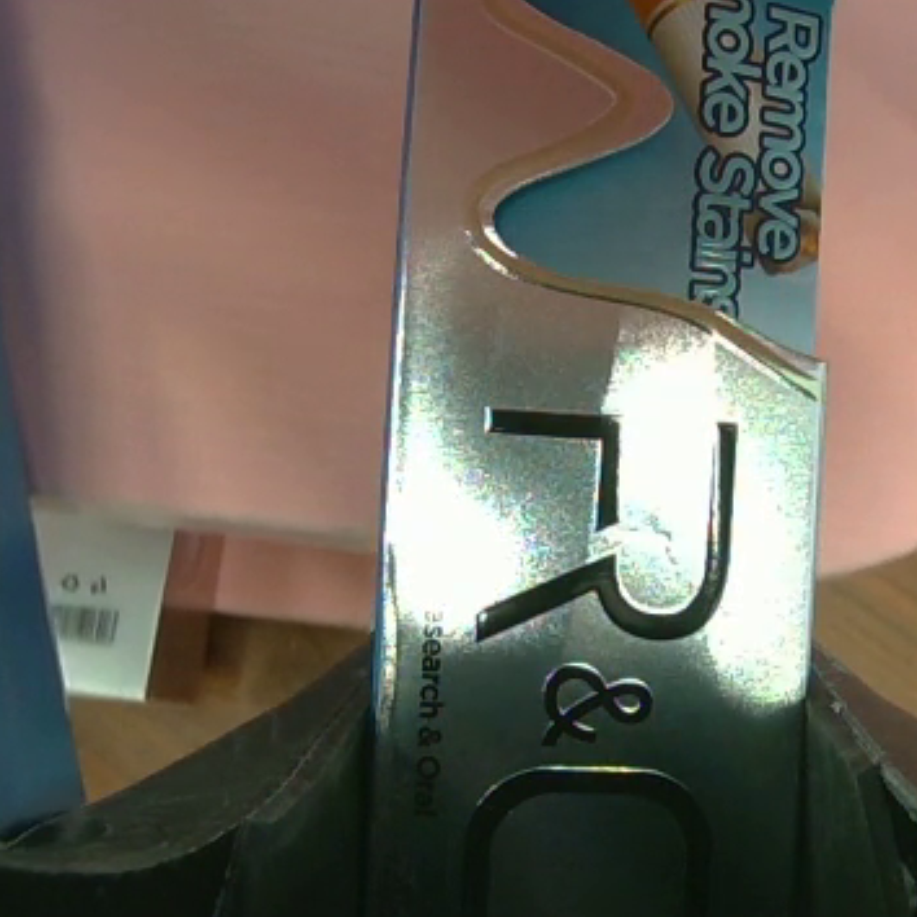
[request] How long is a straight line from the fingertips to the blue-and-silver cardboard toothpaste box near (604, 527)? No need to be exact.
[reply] 5 cm.
